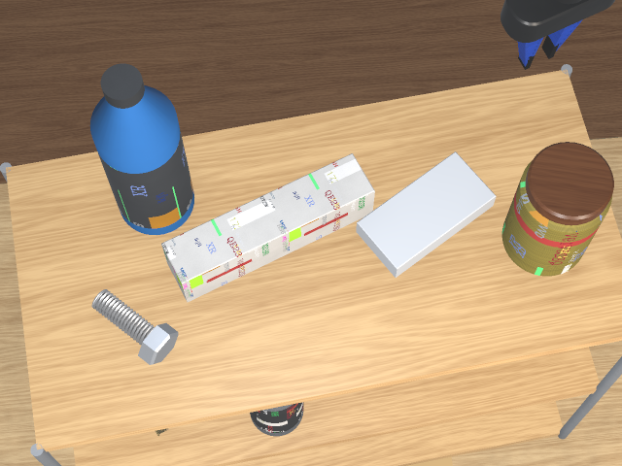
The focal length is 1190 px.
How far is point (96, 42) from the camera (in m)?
2.264
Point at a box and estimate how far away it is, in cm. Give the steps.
Position in the image: (269, 227)
Opposite edges: (173, 273), (369, 180)
Size in pixels = √((369 - 173)² + (273 - 180)²) = 217 px
Real size ≈ 18.2 cm
Distance from the camera = focal length · real size / size in pixels = 1190 · 18.2 / 217 = 99.8 cm
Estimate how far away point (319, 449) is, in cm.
134.3
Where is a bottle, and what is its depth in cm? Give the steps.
Position in the image: (142, 152)
Opposite edges: (101, 162), (181, 135)
Size in pixels = √((181 - 101)² + (162 - 135)²) = 84 px
Real size ≈ 6.5 cm
Distance from the camera = focal length · real size / size in pixels = 1190 · 6.5 / 84 = 92.1 cm
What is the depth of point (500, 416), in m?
1.357
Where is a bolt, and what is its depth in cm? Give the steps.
Position in the image: (137, 327)
Opposite edges: (96, 296), (168, 352)
Size in pixels = √((168 - 96)² + (352 - 296)²) = 91 px
Real size ≈ 7.7 cm
Distance from the camera = focal length · real size / size in pixels = 1190 · 7.7 / 91 = 100.7 cm
